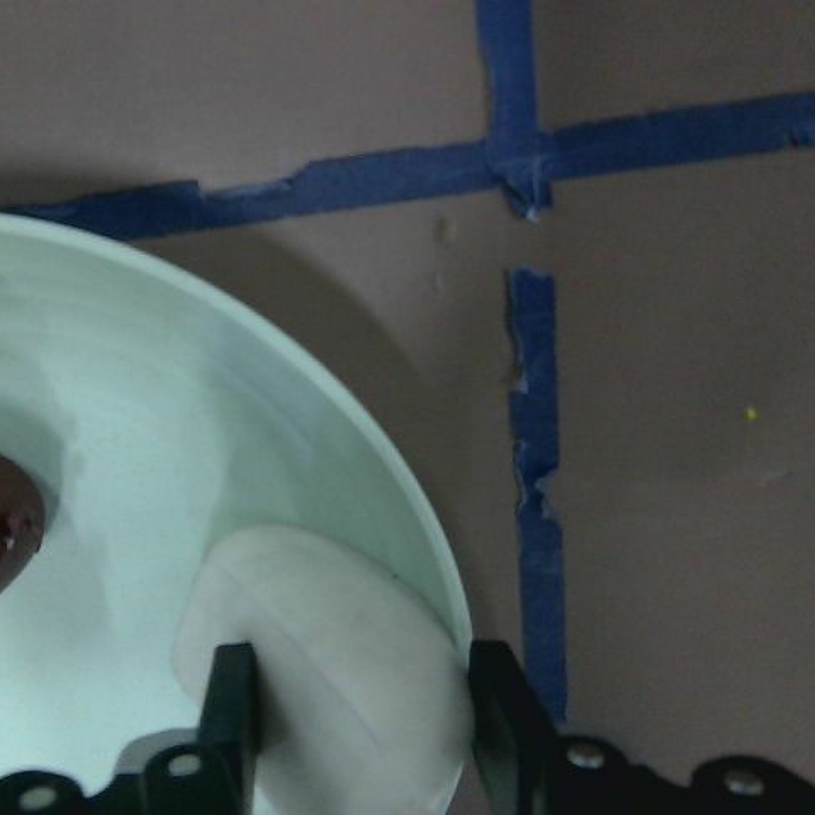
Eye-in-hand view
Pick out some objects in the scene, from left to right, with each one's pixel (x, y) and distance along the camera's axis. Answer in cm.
- blue tape: [418, 174]; 15.5 cm
- blue tape: [517, 141]; 15.1 cm
- blue tape: [535, 401]; 16.9 cm

